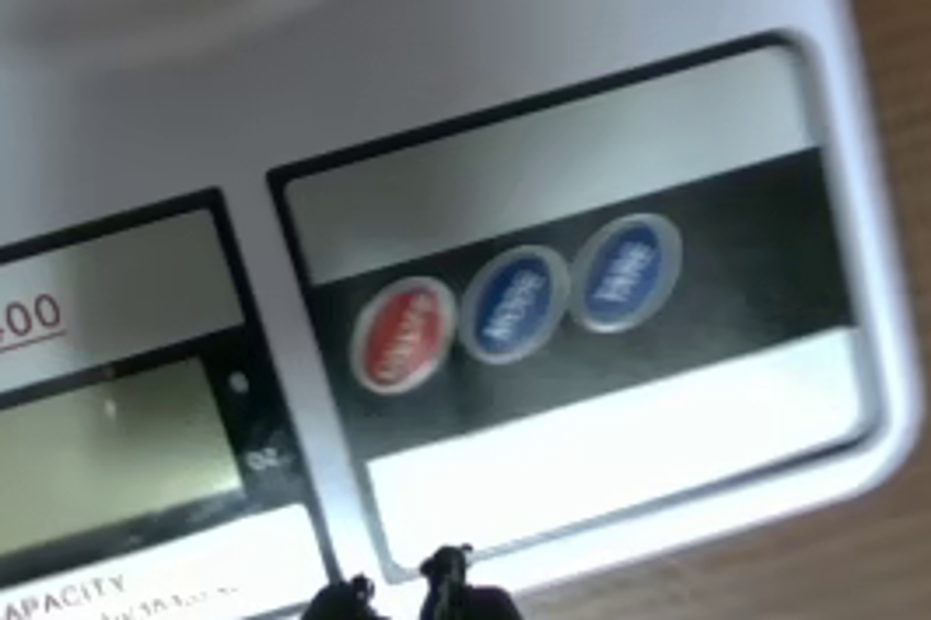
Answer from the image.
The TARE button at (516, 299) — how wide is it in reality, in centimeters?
Close to 1.2 cm.
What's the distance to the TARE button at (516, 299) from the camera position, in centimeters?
14.2 cm, roughly.
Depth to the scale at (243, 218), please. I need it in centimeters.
About 13.7 cm.
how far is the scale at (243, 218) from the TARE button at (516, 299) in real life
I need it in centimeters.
3.5 cm or so.
